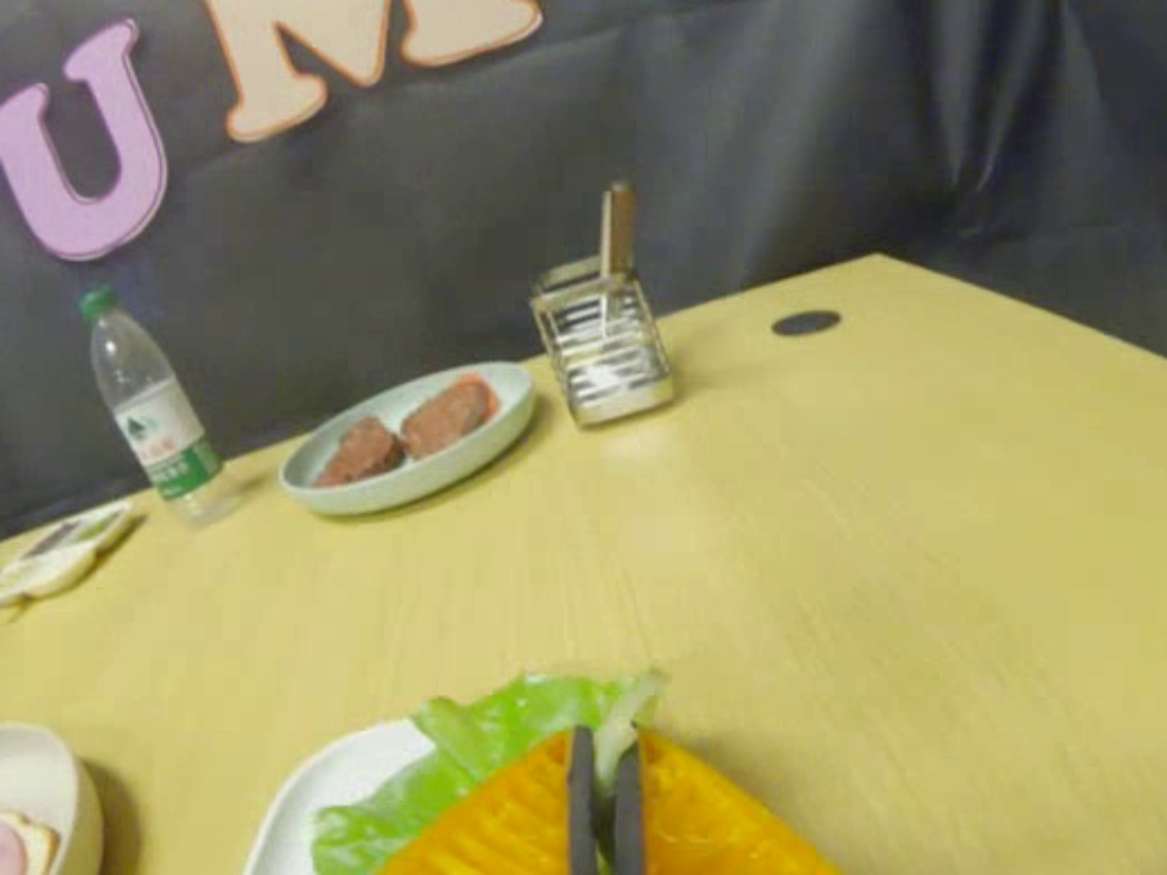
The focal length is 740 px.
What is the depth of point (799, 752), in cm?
20.9
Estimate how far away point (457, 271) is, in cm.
82.3
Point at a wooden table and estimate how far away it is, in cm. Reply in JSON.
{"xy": [961, 561], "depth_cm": 26.8}
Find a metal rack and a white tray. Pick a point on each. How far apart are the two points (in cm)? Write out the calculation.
Metal rack: pixel (603, 340), depth ≈ 51.1 cm
White tray: pixel (291, 819), depth ≈ 21.9 cm
Gap across the image ≈ 26.8 cm
Depth gap = 51.1 − 21.9 = 29.2 cm
Total distance = √(gap across the image² + depth gap²) = √(26.8² + 29.2²) = 39.6 cm
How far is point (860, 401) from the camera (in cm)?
43.7
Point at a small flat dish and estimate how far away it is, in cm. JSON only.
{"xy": [57, 556], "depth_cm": 56.8}
